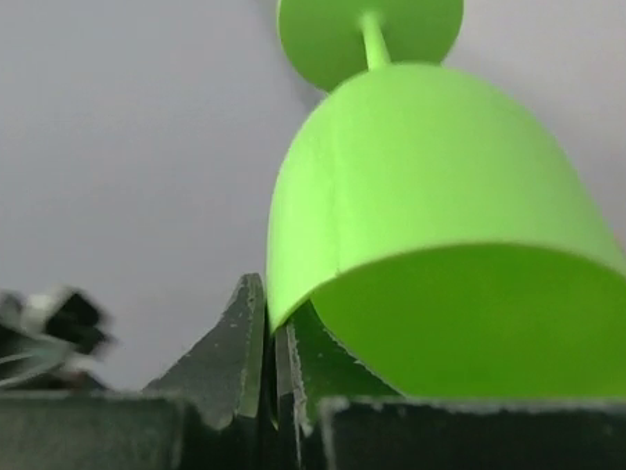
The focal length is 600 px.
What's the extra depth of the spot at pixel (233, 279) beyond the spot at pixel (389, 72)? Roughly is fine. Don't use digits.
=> Seventy-five centimetres.
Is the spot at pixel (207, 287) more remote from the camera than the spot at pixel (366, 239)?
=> Yes.
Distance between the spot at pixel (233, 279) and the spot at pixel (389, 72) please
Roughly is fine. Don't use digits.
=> Seventy-seven centimetres.
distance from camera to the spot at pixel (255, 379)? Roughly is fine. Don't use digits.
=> Nine centimetres.
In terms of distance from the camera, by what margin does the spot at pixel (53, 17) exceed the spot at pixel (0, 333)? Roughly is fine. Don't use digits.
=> Forty-four centimetres.
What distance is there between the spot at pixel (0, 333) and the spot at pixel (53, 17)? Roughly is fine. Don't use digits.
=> Fifty-nine centimetres.
